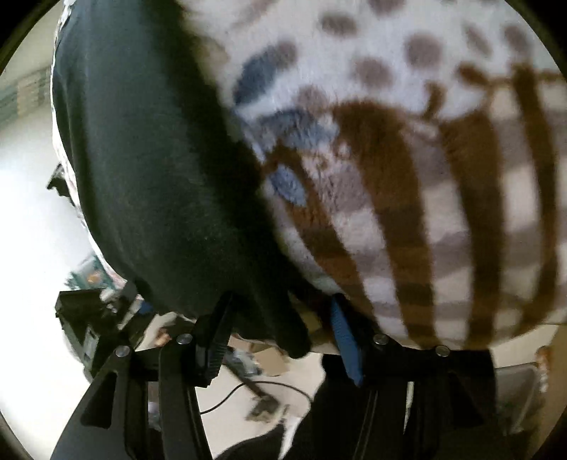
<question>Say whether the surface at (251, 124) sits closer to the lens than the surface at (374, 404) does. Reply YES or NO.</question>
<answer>NO</answer>
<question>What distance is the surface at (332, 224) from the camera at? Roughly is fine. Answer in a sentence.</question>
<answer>I'd estimate 79 millimetres.</answer>
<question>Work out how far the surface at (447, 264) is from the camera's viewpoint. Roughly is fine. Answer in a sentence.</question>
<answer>The camera is 61 millimetres from the surface at (447, 264).</answer>
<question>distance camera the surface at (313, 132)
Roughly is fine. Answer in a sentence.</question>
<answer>It's roughly 63 millimetres from the lens.</answer>
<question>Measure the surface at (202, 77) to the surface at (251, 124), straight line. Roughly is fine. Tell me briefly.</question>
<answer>Straight line: 33 millimetres.</answer>
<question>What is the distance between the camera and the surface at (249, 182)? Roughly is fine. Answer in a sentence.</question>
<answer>The camera is 89 millimetres from the surface at (249, 182).</answer>
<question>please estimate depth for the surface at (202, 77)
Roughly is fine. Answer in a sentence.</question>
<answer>I'd say 67 millimetres.</answer>
